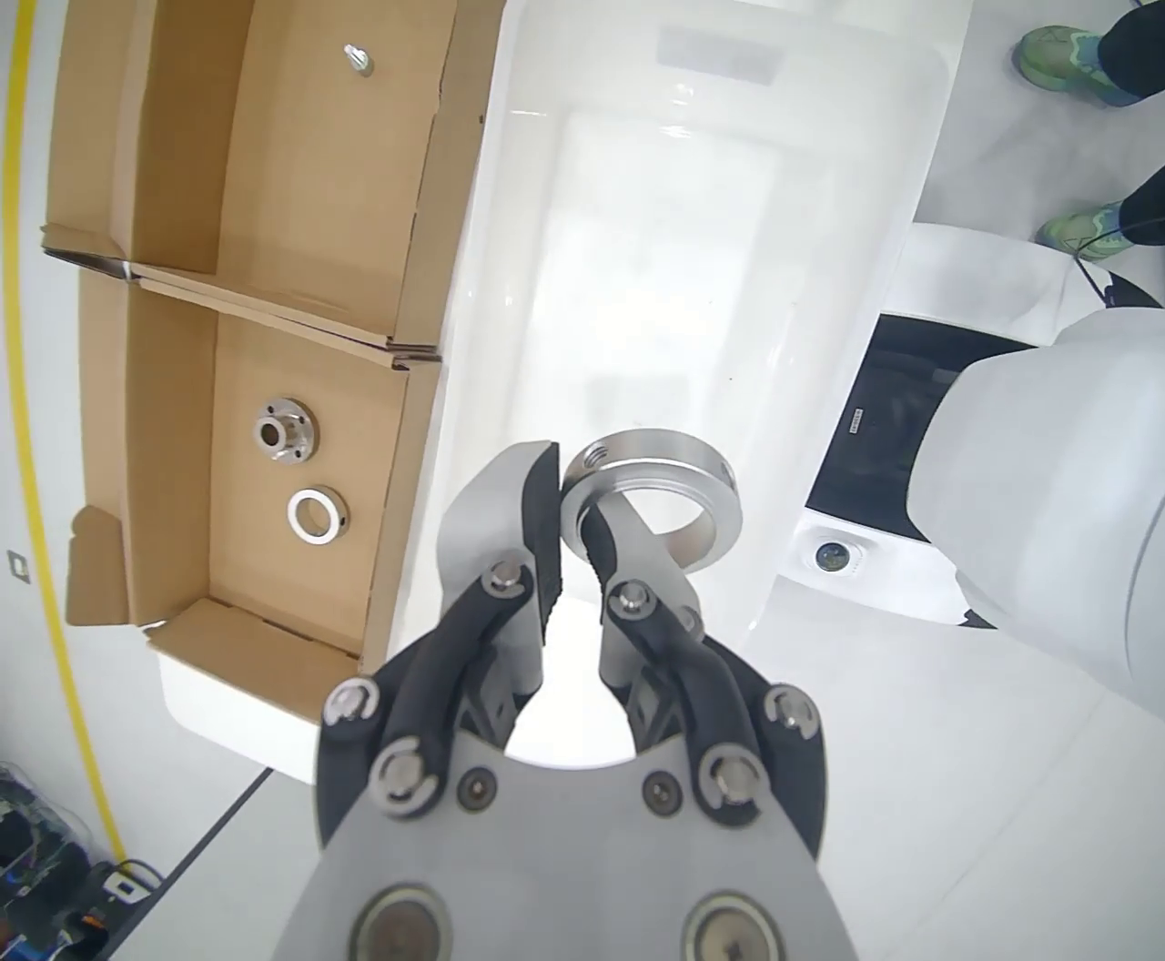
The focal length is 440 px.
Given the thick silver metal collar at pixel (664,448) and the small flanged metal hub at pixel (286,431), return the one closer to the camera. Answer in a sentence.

The thick silver metal collar is the nearer one.

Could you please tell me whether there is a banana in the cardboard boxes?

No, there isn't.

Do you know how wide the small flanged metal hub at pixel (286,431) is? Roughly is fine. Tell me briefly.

Something like 48 mm.

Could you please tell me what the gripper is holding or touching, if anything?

A silver metal ring

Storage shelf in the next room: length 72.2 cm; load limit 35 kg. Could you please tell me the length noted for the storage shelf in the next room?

The noted length of the storage shelf is 72.2 cm.

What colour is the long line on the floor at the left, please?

The line on the floor is yellow.

